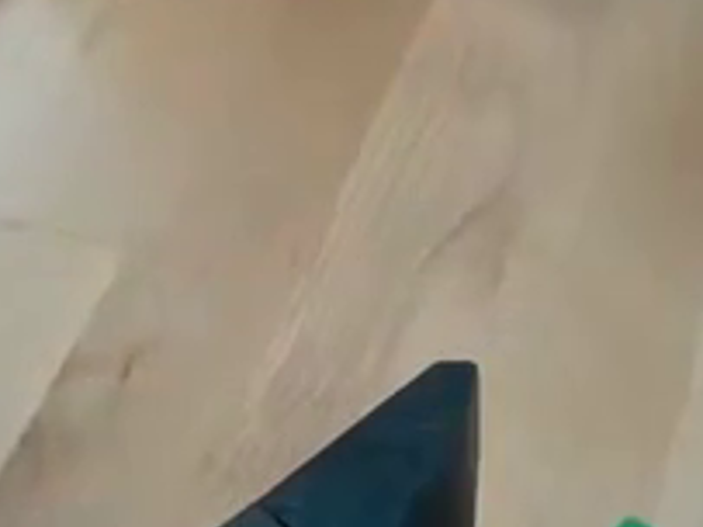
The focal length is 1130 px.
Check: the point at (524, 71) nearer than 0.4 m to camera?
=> yes
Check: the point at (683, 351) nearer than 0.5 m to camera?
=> yes
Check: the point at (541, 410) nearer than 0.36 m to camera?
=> yes
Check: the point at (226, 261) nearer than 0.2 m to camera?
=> no
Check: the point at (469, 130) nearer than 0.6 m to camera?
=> yes
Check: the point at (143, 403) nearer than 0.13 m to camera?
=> no
